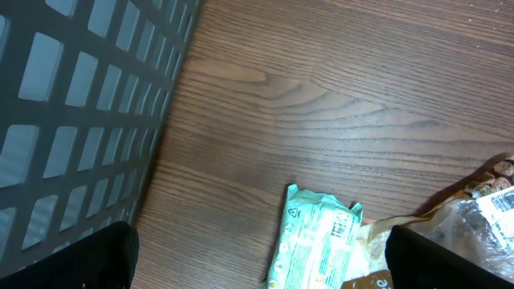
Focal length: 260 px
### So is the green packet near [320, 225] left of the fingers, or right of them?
right

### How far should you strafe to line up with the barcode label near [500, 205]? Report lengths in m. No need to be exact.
0.22 metres right

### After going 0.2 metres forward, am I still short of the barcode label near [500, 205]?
no

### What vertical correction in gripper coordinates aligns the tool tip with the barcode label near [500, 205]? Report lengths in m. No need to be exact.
0.08 metres down

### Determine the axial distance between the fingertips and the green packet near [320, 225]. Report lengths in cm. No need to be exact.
13 centimetres

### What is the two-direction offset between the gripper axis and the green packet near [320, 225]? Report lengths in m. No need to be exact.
0.06 metres right / 0.11 metres down

